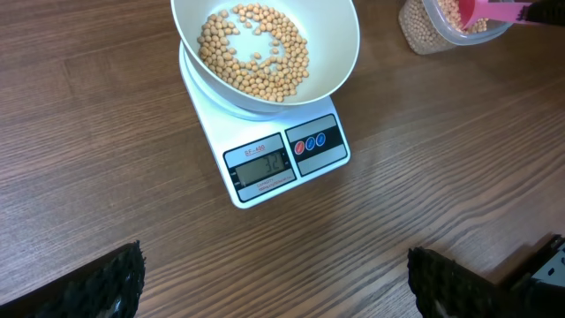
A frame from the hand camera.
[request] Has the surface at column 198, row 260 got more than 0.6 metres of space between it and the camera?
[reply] no
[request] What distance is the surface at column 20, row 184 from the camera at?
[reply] 0.247 metres
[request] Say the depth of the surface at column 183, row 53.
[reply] 0.286 metres
